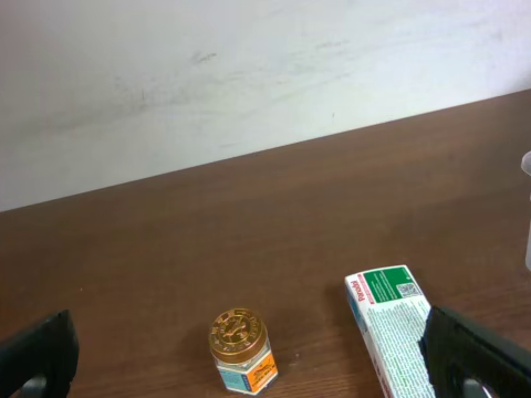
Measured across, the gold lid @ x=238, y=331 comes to 39 millimetres.
